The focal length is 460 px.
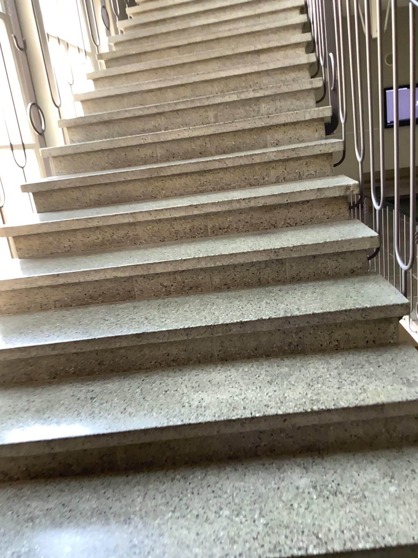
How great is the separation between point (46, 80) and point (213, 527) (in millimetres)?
3190

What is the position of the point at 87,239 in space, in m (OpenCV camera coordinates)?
(-0.56, -0.15, 2.12)

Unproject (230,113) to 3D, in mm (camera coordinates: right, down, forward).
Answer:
(134, -940, 2721)

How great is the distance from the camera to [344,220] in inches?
78.4

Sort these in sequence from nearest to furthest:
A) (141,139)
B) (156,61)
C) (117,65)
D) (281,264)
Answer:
1. (281,264)
2. (141,139)
3. (156,61)
4. (117,65)

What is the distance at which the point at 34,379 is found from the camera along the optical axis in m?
1.63

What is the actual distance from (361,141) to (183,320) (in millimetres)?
1050

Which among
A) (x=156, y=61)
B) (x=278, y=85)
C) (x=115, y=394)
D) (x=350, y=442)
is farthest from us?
(x=156, y=61)

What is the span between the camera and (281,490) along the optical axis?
120cm

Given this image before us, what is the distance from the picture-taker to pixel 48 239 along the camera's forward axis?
213 centimetres

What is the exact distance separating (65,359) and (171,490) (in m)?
0.61

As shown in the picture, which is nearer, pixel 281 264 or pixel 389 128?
pixel 389 128

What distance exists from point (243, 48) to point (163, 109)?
871 mm

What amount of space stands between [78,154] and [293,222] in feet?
4.58

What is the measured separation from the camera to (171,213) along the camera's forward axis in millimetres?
2062

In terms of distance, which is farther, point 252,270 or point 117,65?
point 117,65

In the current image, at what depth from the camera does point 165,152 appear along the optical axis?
2582 mm

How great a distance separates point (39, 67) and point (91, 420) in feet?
9.22

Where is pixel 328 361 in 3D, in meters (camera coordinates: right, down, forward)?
(0.39, 0.29, 1.50)

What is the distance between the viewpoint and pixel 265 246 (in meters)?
1.84

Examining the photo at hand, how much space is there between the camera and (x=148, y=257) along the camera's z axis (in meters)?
1.95

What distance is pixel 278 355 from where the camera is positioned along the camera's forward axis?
1.58 m

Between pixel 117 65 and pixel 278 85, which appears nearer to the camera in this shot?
pixel 278 85
